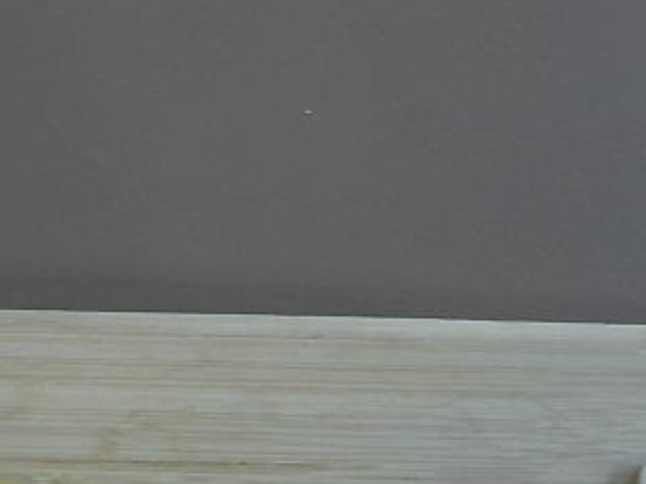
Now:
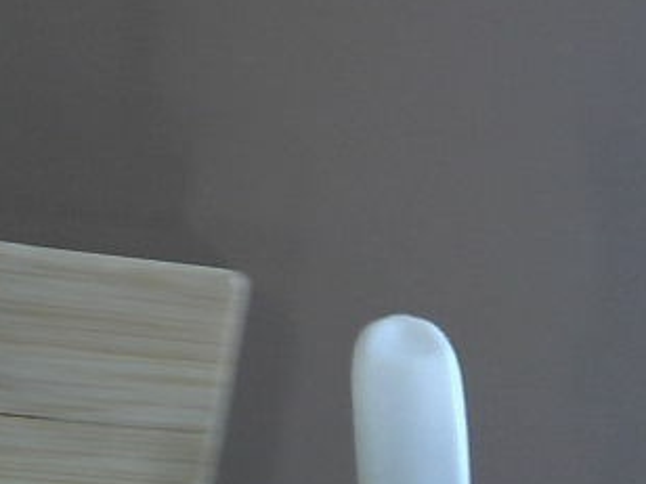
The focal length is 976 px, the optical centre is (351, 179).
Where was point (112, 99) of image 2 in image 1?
out of view
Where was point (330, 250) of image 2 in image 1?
out of view
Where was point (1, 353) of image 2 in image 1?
out of view
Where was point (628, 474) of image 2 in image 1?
out of view
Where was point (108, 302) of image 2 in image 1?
out of view
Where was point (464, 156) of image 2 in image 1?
out of view
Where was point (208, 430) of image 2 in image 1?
out of view
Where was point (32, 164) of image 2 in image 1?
out of view
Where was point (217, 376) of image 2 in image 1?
out of view
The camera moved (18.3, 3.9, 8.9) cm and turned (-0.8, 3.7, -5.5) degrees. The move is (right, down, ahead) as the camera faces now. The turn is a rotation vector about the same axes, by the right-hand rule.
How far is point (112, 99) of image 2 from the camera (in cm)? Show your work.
Match in image 1: out of view, so can't triangulate
Estimated depth ≈ 22.4 cm
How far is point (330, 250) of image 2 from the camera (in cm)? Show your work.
Match in image 1: out of view, so can't triangulate
Estimated depth ≈ 22.9 cm
